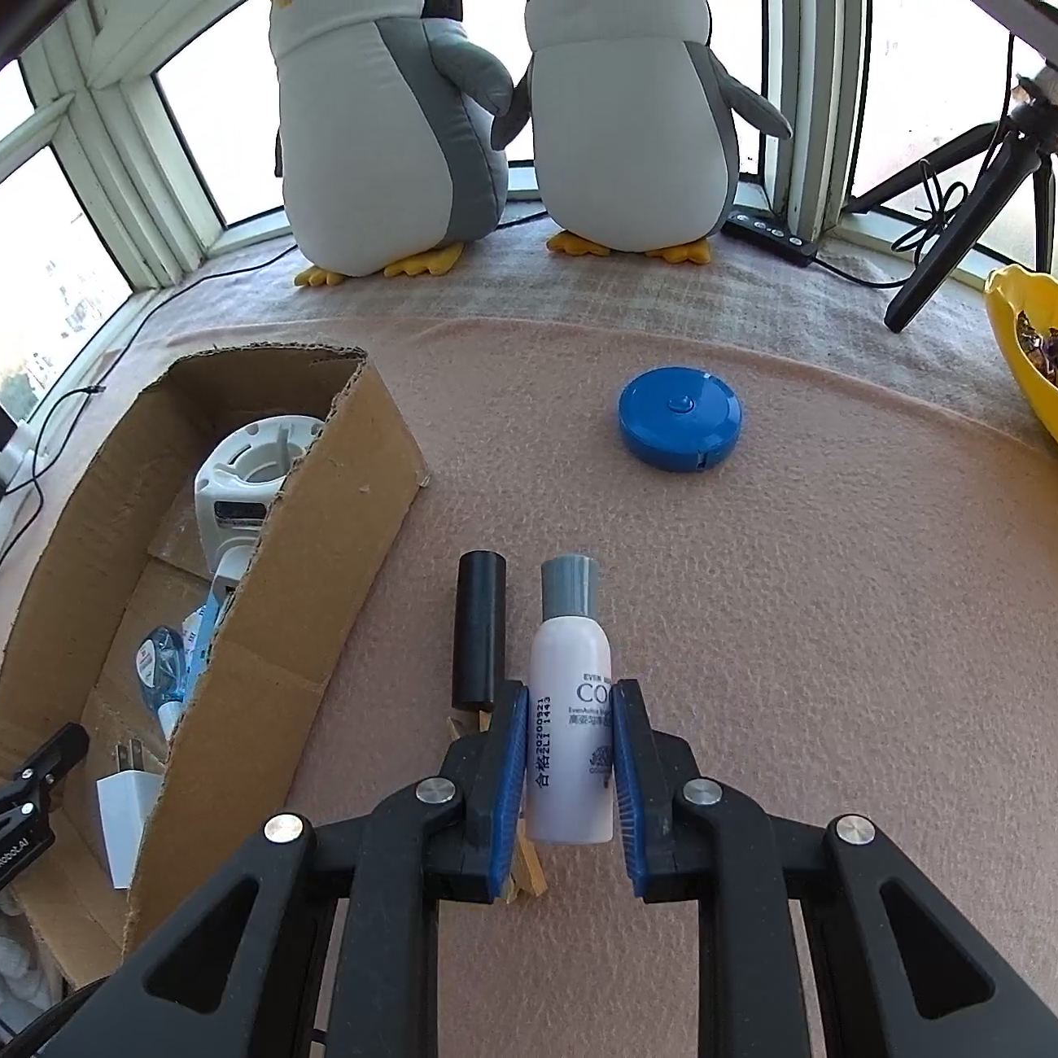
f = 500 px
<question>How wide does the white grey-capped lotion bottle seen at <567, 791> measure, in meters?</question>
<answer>0.02m</answer>
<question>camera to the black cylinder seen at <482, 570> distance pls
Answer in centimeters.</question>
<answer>Close to 16cm.</answer>
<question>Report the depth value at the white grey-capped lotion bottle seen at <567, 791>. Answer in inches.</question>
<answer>4in or so.</answer>
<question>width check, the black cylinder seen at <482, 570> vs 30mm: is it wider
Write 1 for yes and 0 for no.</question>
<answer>0</answer>
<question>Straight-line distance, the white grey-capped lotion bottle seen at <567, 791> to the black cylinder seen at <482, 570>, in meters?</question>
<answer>About 0.08m apart.</answer>
